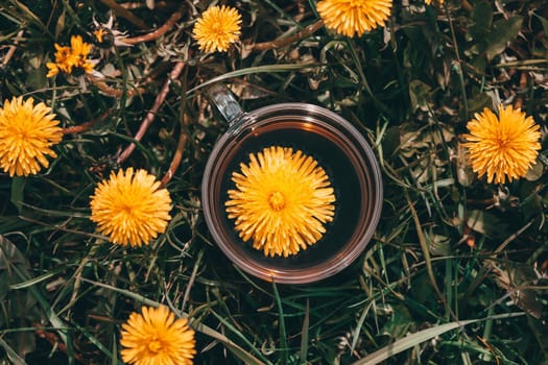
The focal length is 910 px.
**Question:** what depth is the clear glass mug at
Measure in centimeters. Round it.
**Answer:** 42 cm

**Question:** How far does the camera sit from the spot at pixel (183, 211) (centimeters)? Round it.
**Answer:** 43 cm

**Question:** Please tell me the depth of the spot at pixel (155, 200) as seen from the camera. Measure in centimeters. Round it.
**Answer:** 38 cm

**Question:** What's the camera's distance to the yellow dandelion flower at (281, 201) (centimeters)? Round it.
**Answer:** 39 cm

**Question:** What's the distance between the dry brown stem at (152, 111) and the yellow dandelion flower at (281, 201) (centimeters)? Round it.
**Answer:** 8 cm

